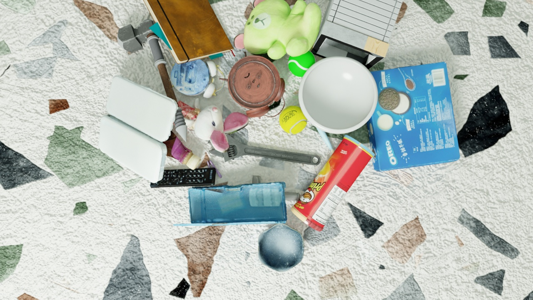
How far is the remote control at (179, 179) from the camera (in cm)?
88.9
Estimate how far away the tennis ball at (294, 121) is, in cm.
89.3
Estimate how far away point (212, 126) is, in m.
0.828
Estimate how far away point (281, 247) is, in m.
0.863
